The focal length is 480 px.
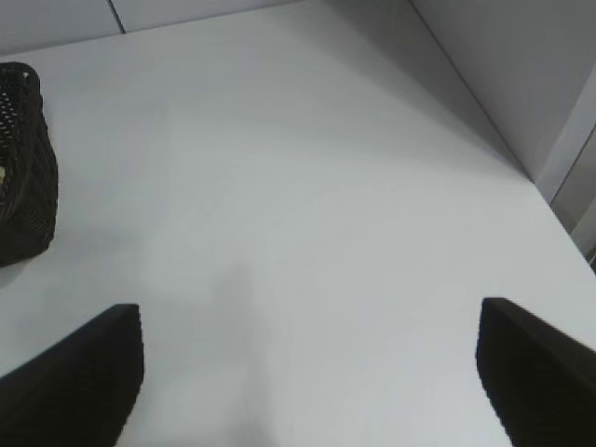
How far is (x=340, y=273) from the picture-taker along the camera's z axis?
397mm

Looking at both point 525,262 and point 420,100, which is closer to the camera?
point 525,262

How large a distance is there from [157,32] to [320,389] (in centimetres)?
54.9

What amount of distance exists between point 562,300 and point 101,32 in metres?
0.61

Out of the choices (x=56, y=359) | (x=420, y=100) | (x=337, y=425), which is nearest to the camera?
(x=56, y=359)

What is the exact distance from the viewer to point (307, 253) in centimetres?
41.2

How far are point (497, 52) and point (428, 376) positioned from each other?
330 millimetres

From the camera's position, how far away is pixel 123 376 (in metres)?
0.11

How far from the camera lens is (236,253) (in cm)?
41.9

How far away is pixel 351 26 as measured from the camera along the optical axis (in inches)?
25.48

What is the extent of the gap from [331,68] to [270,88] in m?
0.08

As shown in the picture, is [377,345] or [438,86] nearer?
[377,345]

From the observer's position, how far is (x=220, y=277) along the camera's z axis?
0.40 meters

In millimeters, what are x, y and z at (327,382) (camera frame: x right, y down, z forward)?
(19, 120, 339)

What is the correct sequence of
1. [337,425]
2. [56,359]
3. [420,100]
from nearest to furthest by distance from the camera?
[56,359]
[337,425]
[420,100]

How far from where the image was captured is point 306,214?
441 mm

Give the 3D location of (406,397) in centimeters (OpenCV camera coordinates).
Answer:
(7.2, 12.6, 32.9)

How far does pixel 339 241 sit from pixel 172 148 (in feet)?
0.72

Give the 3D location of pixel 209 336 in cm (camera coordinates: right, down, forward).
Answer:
(-7.0, 9.5, 36.9)

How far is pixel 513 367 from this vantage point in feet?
0.34

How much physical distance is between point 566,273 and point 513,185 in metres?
0.10

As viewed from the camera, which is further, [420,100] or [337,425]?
[420,100]

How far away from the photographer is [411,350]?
1.149ft
